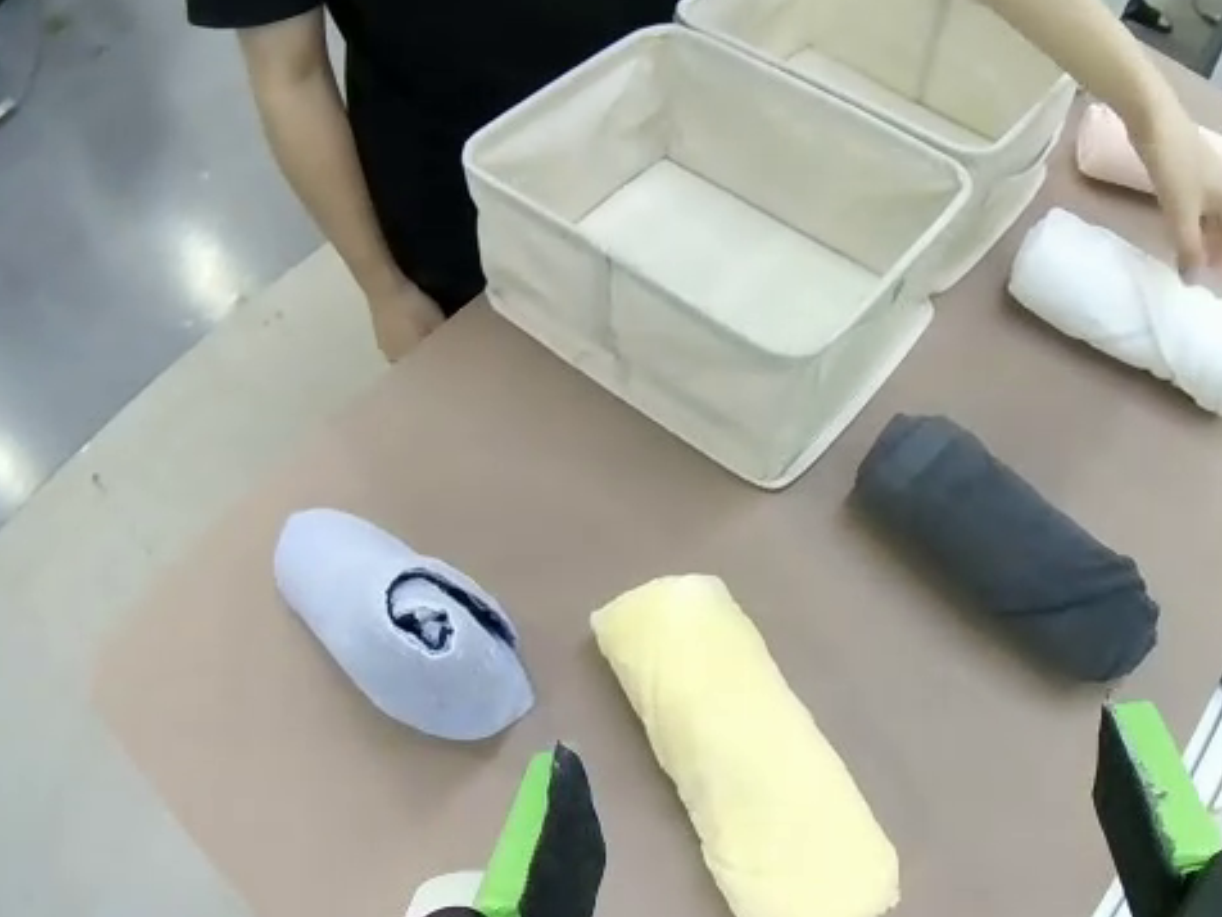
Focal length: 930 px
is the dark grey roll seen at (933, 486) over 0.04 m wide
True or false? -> True
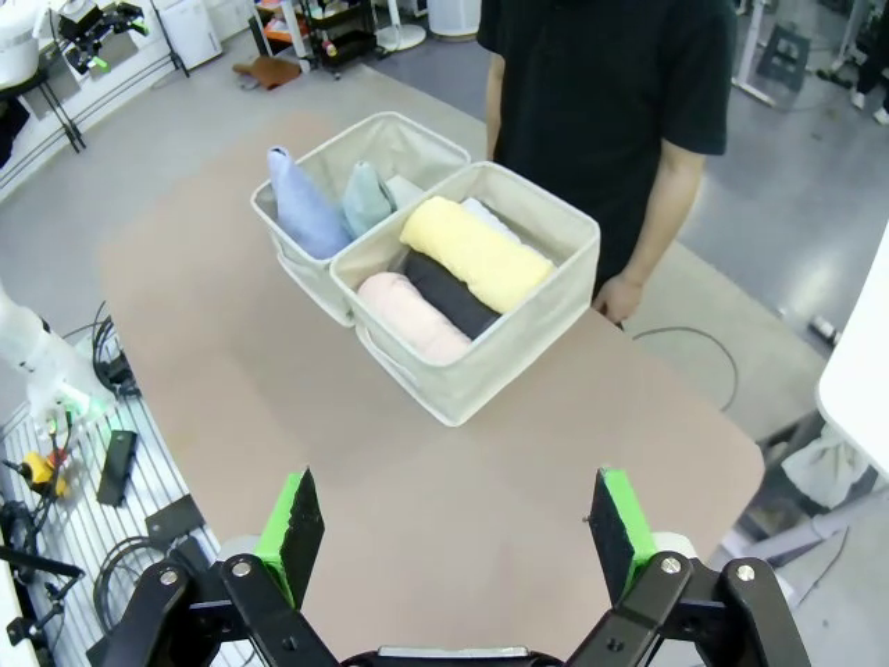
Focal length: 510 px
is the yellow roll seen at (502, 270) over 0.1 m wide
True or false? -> False
